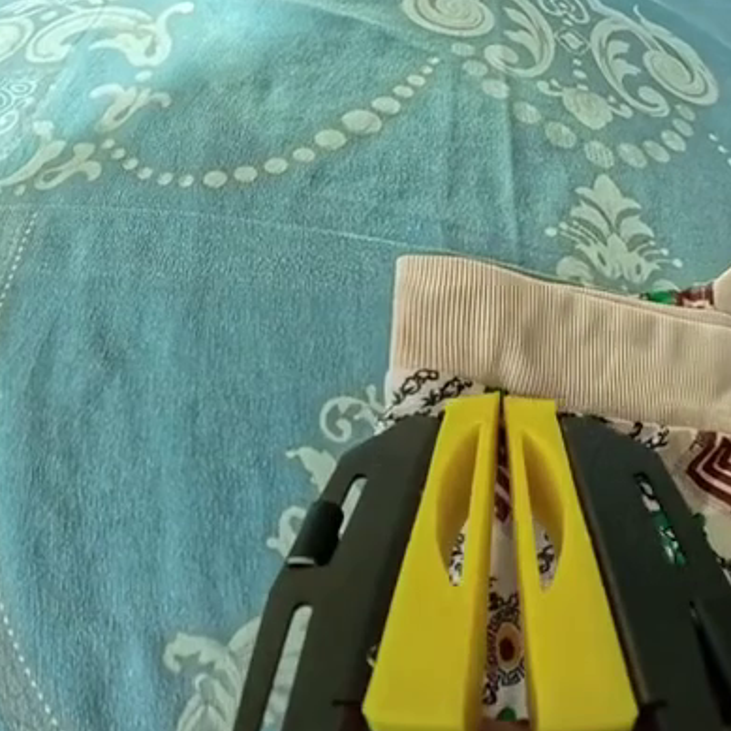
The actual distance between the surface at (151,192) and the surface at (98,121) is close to 3.0 in.
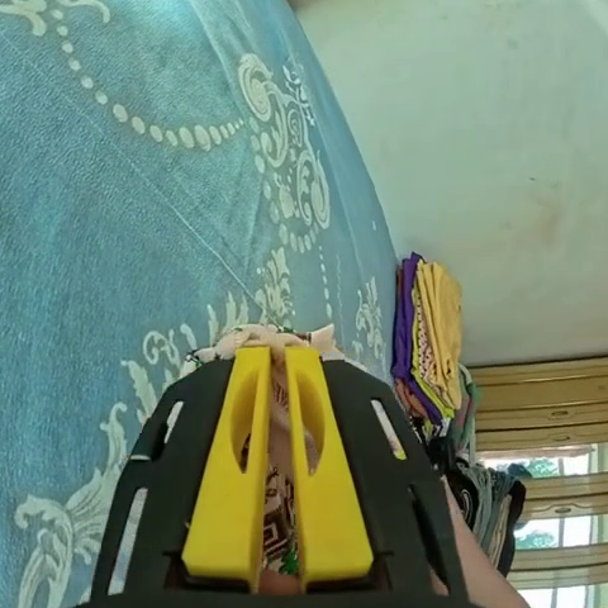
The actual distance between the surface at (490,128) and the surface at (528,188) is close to 9.1 in.
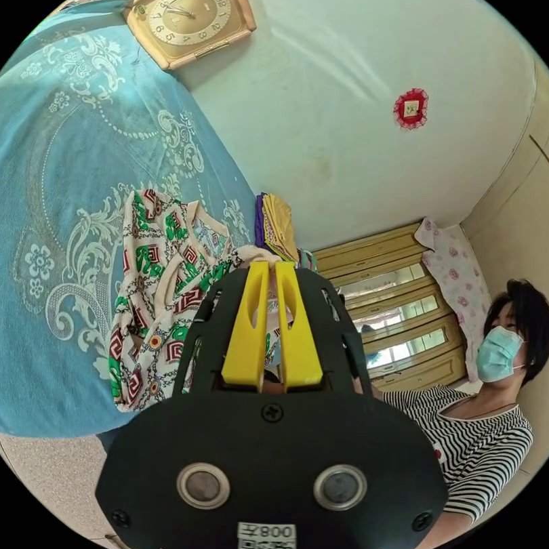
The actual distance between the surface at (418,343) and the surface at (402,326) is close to 10.3 in.
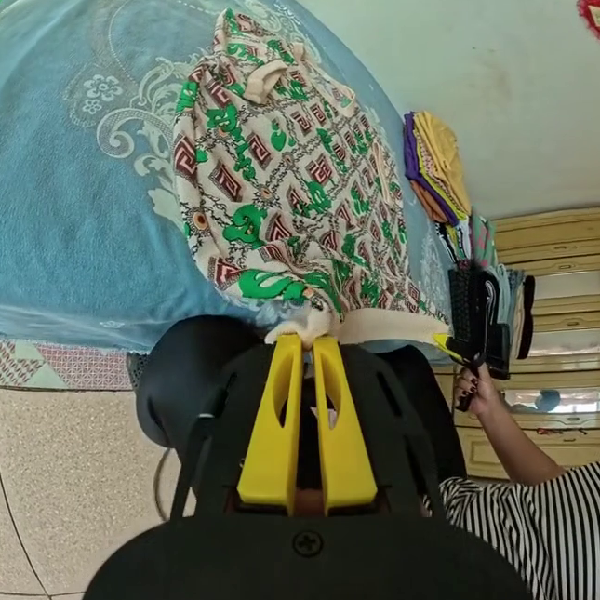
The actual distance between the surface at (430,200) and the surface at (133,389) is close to 45.5 in.
